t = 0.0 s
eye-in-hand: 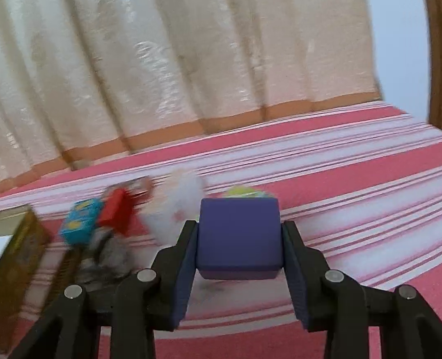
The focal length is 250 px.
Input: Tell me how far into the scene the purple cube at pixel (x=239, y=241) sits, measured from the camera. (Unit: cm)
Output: 11.1 cm
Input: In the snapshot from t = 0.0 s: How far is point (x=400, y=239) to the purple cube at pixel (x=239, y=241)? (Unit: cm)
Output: 16.5 cm
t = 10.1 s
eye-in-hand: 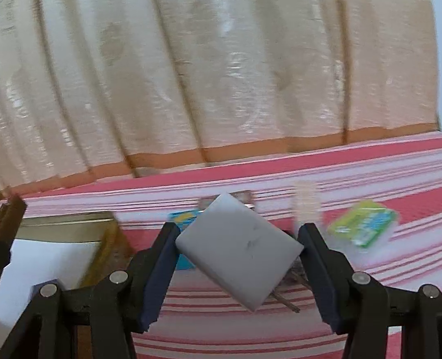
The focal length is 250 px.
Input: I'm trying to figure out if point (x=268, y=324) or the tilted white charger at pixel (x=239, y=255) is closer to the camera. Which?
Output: The tilted white charger at pixel (x=239, y=255)
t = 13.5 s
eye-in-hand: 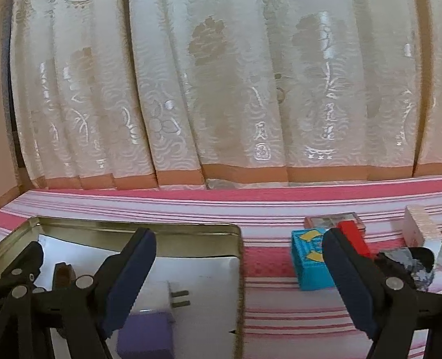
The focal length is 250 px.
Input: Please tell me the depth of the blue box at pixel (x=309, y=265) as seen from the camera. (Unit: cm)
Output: 20.9 cm
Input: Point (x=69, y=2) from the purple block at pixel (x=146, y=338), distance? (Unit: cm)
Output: 57.4 cm
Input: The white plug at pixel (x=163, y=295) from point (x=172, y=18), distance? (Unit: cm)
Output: 42.9 cm
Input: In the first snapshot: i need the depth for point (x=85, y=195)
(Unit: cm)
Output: 37.7 cm
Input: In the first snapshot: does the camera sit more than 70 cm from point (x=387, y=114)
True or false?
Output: False
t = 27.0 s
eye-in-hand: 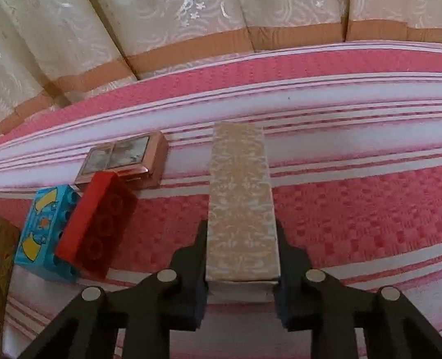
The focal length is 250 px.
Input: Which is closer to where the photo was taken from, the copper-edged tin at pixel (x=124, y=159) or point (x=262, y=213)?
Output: Point (x=262, y=213)
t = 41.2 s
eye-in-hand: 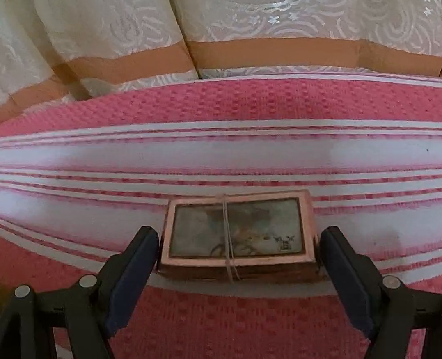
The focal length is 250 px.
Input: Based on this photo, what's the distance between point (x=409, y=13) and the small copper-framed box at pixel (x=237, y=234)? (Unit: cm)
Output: 27.0 cm
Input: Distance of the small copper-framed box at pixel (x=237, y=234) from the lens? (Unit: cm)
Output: 10.6 cm
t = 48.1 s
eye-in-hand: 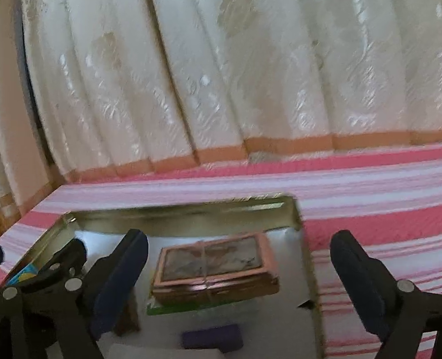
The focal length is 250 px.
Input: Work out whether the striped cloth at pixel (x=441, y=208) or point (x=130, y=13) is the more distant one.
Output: Point (x=130, y=13)
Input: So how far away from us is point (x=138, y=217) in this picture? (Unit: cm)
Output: 28.6 cm
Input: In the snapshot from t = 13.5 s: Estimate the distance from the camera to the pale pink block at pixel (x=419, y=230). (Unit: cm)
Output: 19.9 cm
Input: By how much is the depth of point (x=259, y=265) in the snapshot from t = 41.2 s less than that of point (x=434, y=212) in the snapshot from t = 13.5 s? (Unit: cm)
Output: 18.7 cm
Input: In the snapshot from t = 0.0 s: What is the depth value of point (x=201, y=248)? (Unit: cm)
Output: 11.1 cm
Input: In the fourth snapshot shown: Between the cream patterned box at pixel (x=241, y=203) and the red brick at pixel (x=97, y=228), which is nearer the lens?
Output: The cream patterned box
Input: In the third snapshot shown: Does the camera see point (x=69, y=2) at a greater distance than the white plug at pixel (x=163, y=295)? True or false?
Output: True
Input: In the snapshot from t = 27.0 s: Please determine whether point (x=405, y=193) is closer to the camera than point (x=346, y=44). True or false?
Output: True
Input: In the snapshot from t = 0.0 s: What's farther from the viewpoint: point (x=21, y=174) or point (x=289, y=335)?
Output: Point (x=21, y=174)
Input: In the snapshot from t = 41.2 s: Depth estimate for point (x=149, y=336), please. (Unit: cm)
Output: 11.6 cm
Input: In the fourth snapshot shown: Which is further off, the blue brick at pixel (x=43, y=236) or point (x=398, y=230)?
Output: The blue brick at pixel (x=43, y=236)
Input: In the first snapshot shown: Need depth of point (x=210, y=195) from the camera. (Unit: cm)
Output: 30.4 cm
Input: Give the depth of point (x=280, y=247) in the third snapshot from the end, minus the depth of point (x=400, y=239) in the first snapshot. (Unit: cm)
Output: -8.4 cm
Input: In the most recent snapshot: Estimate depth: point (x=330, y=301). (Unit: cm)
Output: 17.1 cm
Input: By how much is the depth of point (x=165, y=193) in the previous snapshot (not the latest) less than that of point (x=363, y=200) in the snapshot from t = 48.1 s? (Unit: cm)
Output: 11.3 cm
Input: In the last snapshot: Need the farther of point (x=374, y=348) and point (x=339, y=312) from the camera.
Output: Point (x=339, y=312)
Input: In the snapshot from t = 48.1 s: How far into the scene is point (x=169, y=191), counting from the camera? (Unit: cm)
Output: 43.6 cm
